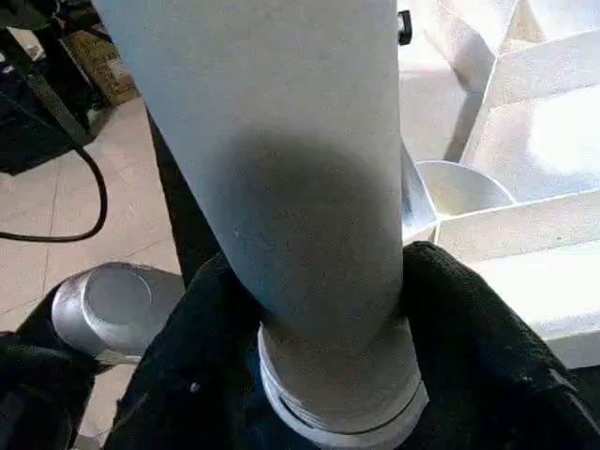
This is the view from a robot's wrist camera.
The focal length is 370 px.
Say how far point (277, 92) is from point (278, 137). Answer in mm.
Around 7 mm, point to point.
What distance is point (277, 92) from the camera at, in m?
Somewhere near 0.051 m.
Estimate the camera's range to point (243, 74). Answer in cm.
Estimated at 4.9 cm.
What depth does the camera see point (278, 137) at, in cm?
About 5.5 cm from the camera.
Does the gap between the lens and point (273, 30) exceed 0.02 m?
Yep.
